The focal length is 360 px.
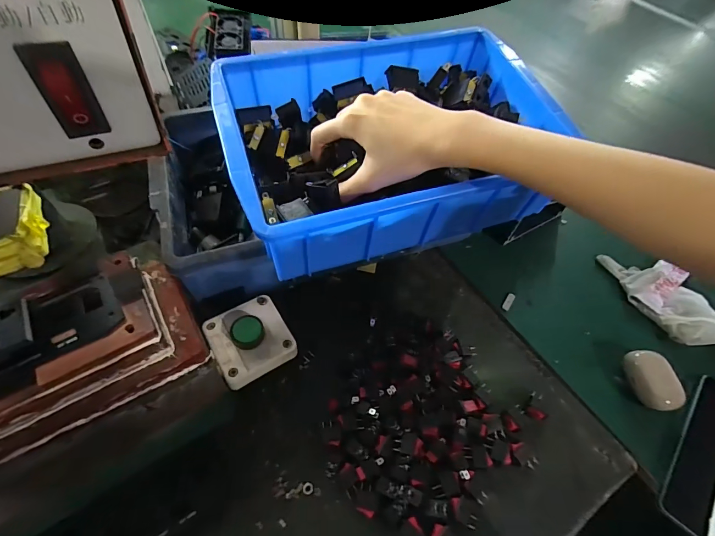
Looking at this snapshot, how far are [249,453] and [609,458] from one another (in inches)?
13.13

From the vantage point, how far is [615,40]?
108.9 cm

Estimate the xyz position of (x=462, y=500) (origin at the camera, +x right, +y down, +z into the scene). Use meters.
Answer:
(0.089, 0.197, 0.304)

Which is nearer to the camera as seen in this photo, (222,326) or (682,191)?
(682,191)

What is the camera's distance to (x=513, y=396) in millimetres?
360

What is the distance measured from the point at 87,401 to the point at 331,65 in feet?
1.187

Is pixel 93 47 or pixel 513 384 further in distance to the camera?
pixel 513 384

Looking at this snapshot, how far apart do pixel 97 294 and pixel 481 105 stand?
39.2 cm

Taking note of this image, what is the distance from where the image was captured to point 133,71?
0.403 feet

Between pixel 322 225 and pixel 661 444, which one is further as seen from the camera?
pixel 661 444

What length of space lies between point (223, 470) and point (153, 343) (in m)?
0.133

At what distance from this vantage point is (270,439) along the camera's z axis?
1.083ft

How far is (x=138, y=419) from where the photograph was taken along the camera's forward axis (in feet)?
0.912

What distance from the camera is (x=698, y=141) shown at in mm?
1155

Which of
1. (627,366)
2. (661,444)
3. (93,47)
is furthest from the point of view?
(627,366)

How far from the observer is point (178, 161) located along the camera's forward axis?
0.443 metres

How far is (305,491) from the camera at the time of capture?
0.313 m

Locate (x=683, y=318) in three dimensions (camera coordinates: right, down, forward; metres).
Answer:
(0.374, 0.057, 0.411)

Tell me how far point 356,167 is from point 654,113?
1.186 meters

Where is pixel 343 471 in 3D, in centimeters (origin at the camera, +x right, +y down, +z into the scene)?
(-1.2, 18.0, 31.7)

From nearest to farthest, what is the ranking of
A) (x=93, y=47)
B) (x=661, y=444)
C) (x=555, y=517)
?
(x=93, y=47)
(x=555, y=517)
(x=661, y=444)

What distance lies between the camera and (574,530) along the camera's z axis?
306 mm

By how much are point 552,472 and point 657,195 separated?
25.0cm
